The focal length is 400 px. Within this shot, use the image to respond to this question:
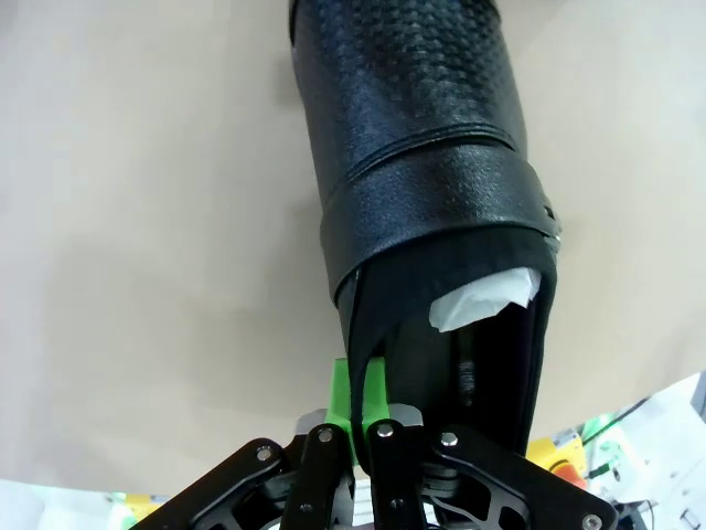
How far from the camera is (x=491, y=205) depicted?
94 mm

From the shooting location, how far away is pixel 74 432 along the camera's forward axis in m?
0.226

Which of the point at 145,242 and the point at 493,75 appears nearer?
the point at 493,75

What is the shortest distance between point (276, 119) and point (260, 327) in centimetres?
10.5

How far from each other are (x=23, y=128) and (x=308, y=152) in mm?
159

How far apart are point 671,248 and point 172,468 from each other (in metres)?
0.382

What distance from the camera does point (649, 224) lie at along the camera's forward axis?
20.5 centimetres

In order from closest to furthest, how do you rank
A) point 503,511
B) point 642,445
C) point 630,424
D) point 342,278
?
point 503,511 < point 342,278 < point 642,445 < point 630,424

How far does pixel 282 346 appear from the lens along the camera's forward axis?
0.694ft

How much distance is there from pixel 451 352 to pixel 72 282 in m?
0.201

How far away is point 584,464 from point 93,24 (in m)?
0.594

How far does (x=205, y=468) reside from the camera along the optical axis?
244mm

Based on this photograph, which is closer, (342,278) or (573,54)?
(342,278)

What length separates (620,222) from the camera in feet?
0.666

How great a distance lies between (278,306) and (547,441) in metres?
0.387

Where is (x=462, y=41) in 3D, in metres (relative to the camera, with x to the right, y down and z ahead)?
(0.034, -0.071, 0.108)

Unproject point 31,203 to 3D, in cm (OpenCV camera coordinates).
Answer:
(-17.7, -3.7, 16.7)

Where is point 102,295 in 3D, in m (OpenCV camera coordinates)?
(-0.139, 0.013, 0.191)

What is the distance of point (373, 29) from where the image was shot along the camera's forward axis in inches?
4.27

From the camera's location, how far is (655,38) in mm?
160

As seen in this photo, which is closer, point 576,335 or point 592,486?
point 576,335

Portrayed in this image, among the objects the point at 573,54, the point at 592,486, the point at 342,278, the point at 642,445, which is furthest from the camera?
the point at 592,486

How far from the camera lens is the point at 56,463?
0.780 feet
